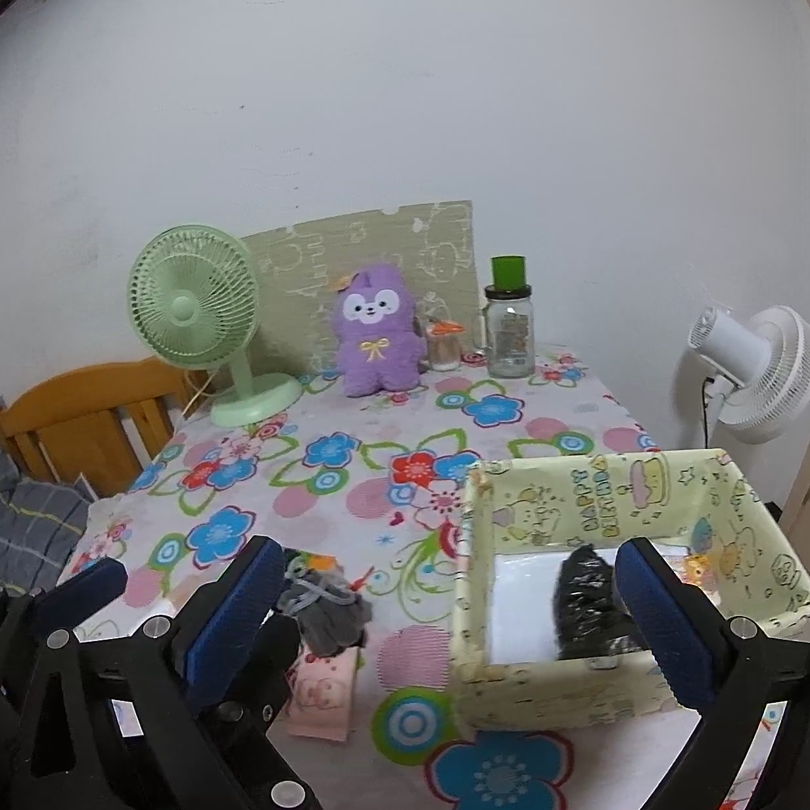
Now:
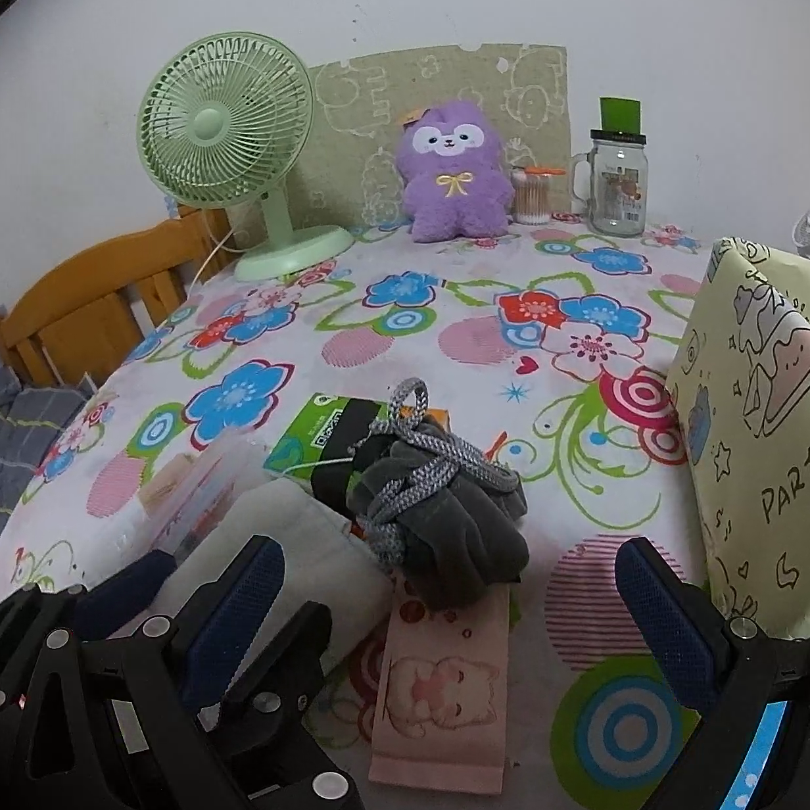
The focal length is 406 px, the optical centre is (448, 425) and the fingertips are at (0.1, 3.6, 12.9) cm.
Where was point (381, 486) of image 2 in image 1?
[288, 600]
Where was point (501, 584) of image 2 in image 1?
[351, 647]
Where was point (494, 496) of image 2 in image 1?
[340, 606]
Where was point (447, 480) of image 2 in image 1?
[315, 599]
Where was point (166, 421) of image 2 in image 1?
[174, 546]
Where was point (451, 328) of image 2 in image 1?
[356, 489]
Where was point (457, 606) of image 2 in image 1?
[329, 656]
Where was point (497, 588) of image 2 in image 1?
[349, 649]
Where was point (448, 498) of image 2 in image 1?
[315, 607]
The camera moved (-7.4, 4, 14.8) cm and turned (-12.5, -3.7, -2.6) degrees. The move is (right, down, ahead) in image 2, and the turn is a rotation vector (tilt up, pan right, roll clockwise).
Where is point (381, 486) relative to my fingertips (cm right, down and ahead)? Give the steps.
In image 1: (288, 600)
Lens distortion: too large to triangulate
Depth ≈ 11.3 cm
Right of the camera = (x − centre x) × depth / focal length = (381 − 448) × 11.3 / 406 = -1.9 cm
Down from the camera = (y − centre y) × depth / focal length = (486 − 425) × 11.3 / 406 = 1.7 cm
Offset = (right, down, depth) − fingertips = (-1.9, 1.7, 11.3) − (0.1, 3.6, 12.9) = (-2.0, -1.9, -1.6) cm
Between the fingers? no
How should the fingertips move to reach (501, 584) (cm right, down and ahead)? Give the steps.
In image 1: (351, 647)
Lens distortion: too large to triangulate
Depth ≈ 13.1 cm
Right of the camera ≈ 1.8 cm
Down from the camera ≈ 5.4 cm
Offset = (right, down, depth) − fingertips = (1.8, 5.4, 13.1) − (0.1, 3.6, 12.9) = (1.7, 1.8, 0.2) cm
Between the fingers? maybe
